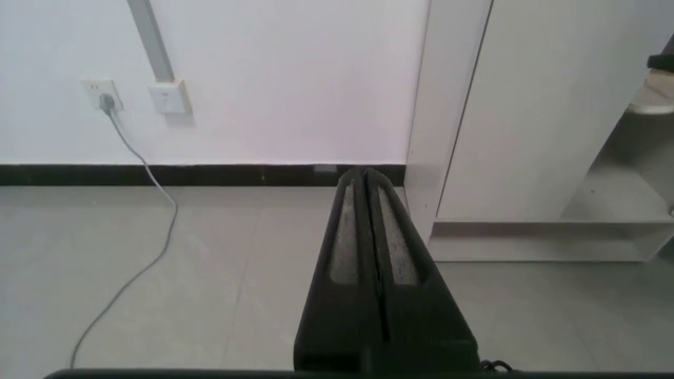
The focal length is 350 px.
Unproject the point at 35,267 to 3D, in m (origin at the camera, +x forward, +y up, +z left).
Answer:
(0.800, -0.170, 0.700)

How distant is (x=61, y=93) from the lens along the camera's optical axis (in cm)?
82.4

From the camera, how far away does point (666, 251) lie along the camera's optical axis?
858 mm

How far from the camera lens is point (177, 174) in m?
0.962

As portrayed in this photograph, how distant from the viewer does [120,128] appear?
88.3 centimetres

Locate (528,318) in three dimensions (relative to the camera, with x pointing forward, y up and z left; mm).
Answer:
(719, -260, -406)

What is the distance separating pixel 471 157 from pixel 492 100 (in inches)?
4.22

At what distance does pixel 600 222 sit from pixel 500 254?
0.211m

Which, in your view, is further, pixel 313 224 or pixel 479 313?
pixel 313 224

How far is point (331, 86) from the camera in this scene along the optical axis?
0.820 m

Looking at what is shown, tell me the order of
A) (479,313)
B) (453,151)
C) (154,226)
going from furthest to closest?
(154,226) → (479,313) → (453,151)

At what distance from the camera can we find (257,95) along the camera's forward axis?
32.76 inches

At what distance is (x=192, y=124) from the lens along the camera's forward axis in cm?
87.8

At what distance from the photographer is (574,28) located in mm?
467

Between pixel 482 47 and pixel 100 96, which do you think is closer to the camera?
pixel 482 47

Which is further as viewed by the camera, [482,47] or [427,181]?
[427,181]

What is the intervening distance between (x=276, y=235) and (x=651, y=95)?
0.784 meters

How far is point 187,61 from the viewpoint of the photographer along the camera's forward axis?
77.8cm

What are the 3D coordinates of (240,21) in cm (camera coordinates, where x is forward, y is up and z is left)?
(72.7, 36.8, 20.0)

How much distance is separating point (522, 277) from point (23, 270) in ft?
3.801

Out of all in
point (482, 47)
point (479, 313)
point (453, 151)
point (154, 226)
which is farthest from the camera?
point (154, 226)

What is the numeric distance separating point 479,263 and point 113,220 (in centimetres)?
93.7

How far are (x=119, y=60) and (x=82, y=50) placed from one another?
0.077 meters
